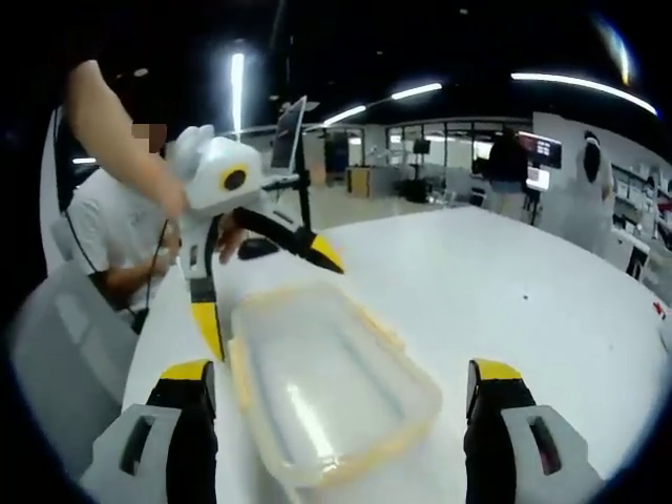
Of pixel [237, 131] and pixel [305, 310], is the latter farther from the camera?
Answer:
No.
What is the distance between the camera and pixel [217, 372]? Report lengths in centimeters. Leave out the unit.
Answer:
19.6
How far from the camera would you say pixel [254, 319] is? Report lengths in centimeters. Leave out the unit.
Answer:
28.1
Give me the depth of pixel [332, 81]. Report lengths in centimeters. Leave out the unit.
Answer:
328.4
